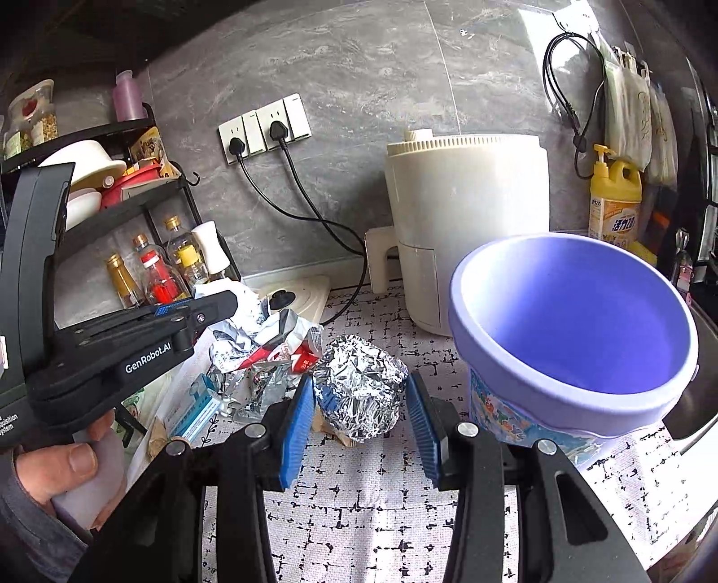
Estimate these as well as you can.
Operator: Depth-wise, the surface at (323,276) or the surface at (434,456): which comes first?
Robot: surface at (434,456)
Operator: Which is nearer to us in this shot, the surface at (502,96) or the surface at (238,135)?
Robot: surface at (502,96)
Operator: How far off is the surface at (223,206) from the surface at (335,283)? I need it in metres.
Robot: 0.293
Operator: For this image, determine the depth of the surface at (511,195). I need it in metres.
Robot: 0.229
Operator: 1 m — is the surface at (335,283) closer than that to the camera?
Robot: yes
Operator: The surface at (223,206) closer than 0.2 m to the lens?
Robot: no
